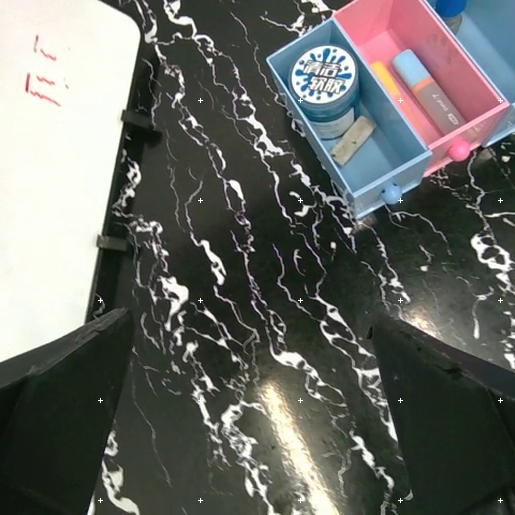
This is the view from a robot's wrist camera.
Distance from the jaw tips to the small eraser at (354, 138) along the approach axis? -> Still 29.0cm.
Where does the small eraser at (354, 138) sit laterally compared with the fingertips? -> 9.9cm right to line up with the small eraser at (354, 138).
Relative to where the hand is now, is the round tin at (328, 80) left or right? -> For the round tin at (328, 80), it's right.
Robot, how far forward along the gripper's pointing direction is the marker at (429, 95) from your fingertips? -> Around 31.3cm to go.
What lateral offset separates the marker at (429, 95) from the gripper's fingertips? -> 17.1cm right to line up with the marker at (429, 95).
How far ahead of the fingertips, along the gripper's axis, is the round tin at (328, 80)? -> Around 28.9cm to go.
